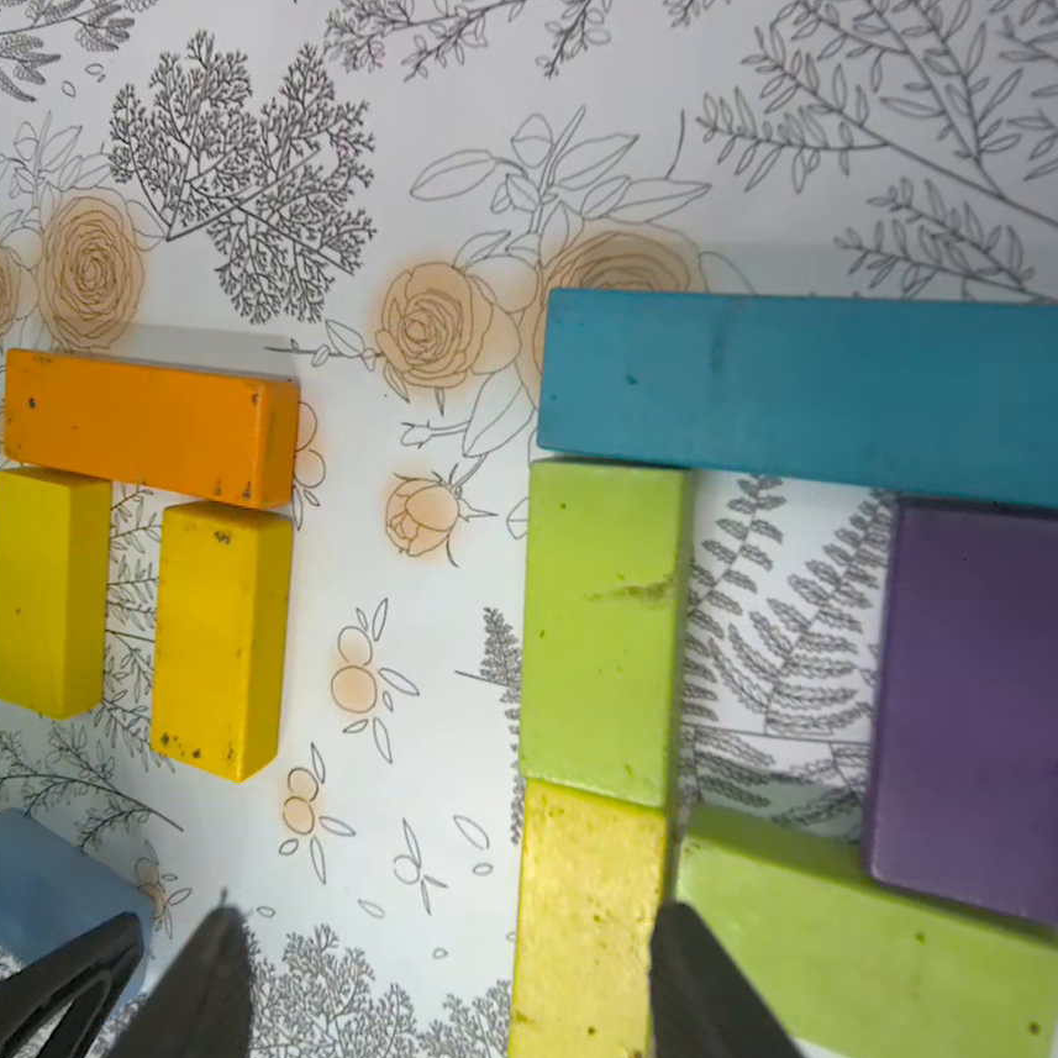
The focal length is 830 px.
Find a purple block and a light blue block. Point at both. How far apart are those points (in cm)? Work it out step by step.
Purple block: at (998, 582), depth ~ 13.1 cm
Light blue block: at (899, 396), depth ~ 13.5 cm
Gap in the image plane ~ 3.0 cm
Depth gap = 13.5 - 13.1 = 0.4 cm
Straight-line distance = sqrt(gap in the image plane**2 + depth gap**2) = sqrt(3.0**2 + 0.4**2) = 3.0 cm
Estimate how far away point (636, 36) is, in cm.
16.2
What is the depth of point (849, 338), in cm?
13.7
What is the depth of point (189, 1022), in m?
0.075
